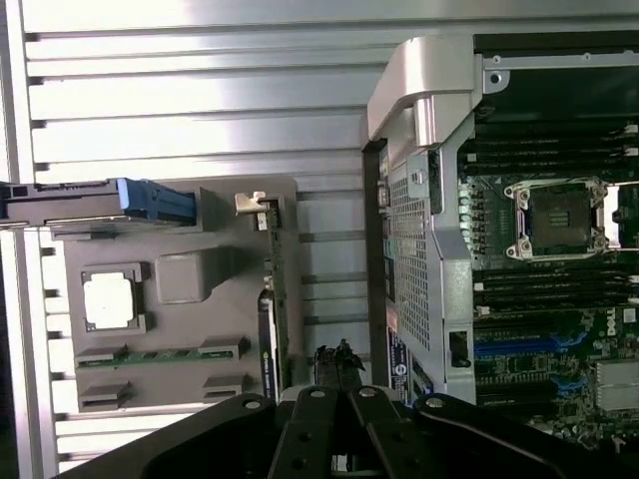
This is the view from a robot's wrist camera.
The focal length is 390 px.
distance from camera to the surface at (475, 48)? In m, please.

~0.207 meters

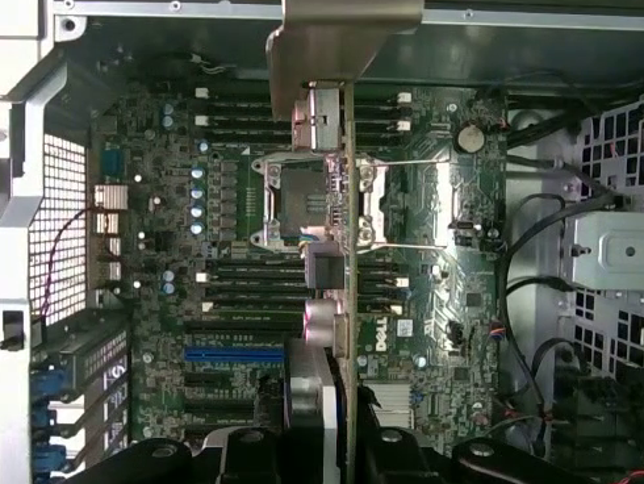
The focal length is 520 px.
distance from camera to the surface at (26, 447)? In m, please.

~0.240 meters

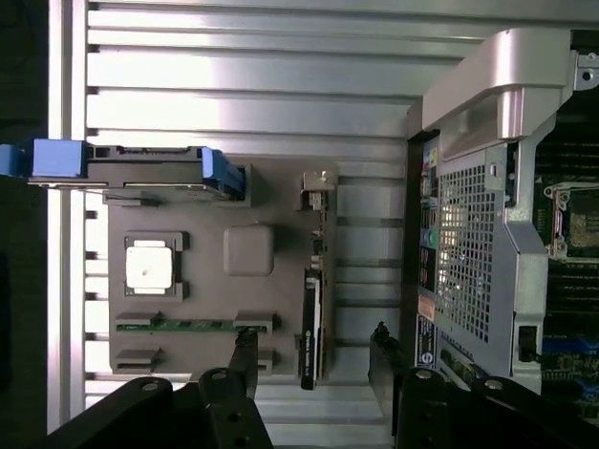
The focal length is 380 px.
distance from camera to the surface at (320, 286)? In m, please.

~0.287 meters

